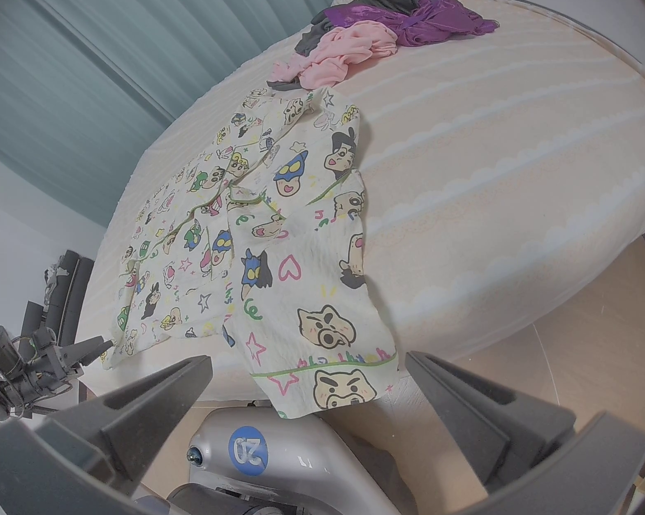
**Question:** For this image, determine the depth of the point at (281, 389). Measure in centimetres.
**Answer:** The camera is 14.9 centimetres from the point at (281, 389).

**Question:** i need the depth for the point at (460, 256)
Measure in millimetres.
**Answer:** Looks like 145 millimetres.

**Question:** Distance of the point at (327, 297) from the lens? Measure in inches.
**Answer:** Maybe 6.0 inches.

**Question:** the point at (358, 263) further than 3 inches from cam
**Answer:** Yes.

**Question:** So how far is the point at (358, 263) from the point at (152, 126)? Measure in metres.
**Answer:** approx 1.904 metres

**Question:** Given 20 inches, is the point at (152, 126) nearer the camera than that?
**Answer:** No.

